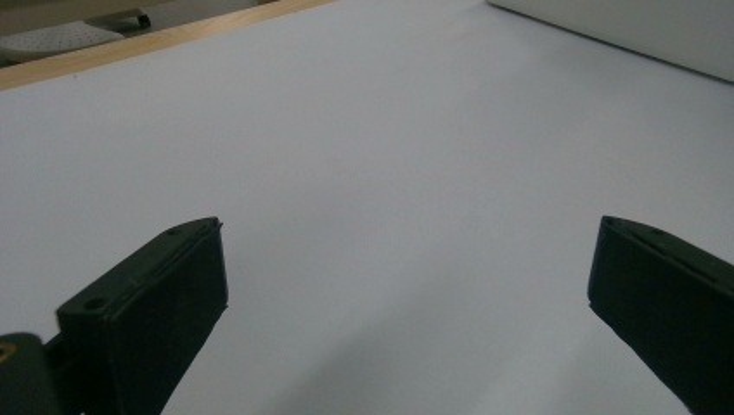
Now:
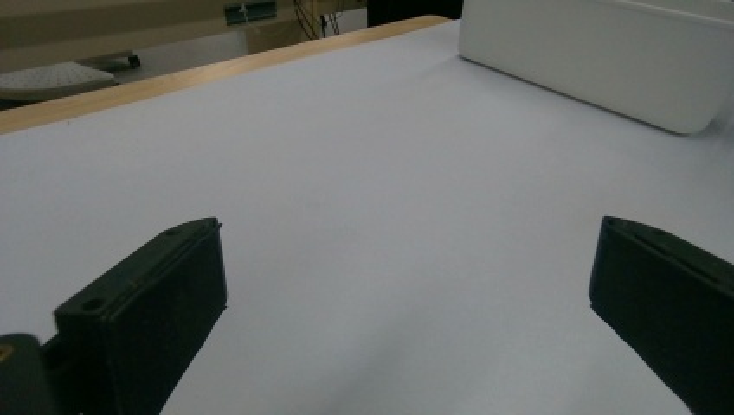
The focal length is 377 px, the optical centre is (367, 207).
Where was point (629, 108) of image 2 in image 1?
[677, 54]
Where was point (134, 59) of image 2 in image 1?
[143, 19]
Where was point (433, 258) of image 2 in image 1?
[460, 216]
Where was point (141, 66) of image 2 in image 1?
[151, 26]
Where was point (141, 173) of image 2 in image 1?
[150, 128]
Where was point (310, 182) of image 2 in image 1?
[327, 136]
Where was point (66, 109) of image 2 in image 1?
[72, 64]
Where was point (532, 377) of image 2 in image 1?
[567, 341]
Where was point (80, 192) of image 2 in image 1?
[89, 148]
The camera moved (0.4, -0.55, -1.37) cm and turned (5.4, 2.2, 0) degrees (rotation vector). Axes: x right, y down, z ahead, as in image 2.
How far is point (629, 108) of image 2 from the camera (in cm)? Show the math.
In image 1: (677, 54)
Lens distortion: small
Corrected for the turn = (677, 54) rotated by (-5.4, -2.2, 0) degrees = (644, 98)
Disparity in x = 644 - 629 = 15 px
Pixels from centre = 644 - 367 = 277 px
Depth = (focal length * move right - pixels from centre * move ahead) / disparity = (377 * 0.4 - 277 * (-1.37)) / 15 = (150.8 - (-379.49)) / 15 = 530.29 / 15 = 35.4 cm
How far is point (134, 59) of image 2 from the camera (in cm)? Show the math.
In image 1: (143, 19)
Lens distortion: small
Corrected for the turn = (143, 19) rotated by (-5.4, -2.2, 0) degrees = (133, 58)
Disparity in x = 133 - 134 = -1 px, too small to triangulate
Estimated depth ~ 186.8 cm
